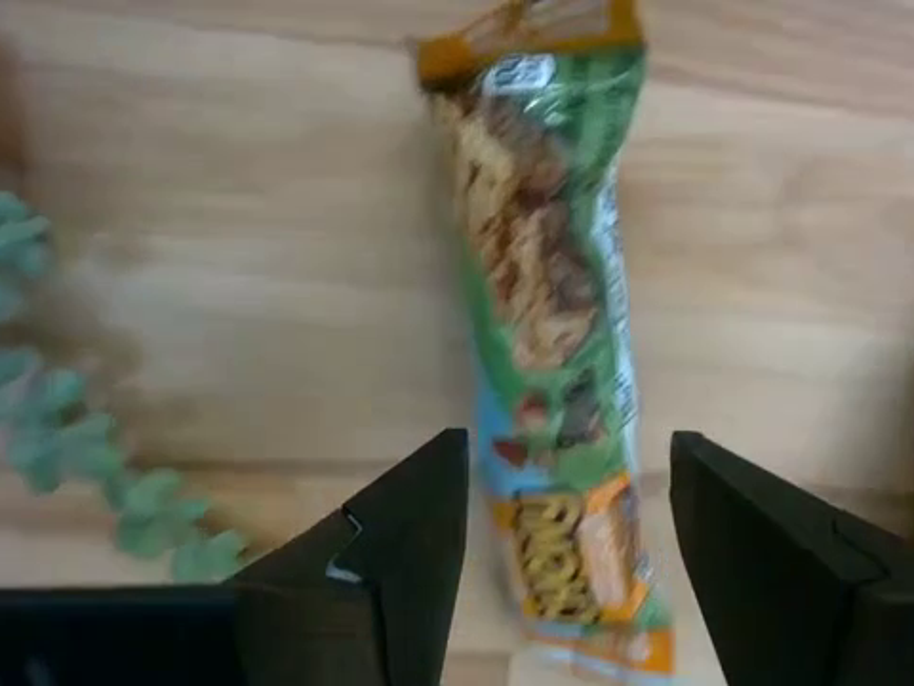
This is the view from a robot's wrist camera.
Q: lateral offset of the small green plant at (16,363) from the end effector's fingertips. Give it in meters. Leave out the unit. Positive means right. -0.103
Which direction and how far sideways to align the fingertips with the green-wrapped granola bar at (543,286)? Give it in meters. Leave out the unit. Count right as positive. -0.005
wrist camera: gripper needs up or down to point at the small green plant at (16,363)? up
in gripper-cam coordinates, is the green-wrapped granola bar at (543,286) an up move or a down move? up
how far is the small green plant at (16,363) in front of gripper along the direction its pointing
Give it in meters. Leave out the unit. 0.009
